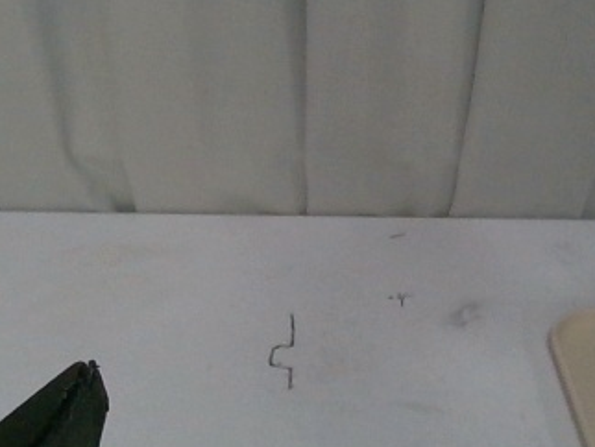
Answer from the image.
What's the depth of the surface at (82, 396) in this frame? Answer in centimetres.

9.4

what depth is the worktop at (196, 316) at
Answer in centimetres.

51.8

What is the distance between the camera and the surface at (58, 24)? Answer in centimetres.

52.3

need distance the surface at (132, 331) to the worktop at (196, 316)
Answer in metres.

0.045

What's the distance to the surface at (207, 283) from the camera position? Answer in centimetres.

55.2

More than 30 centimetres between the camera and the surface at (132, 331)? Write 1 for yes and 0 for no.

1

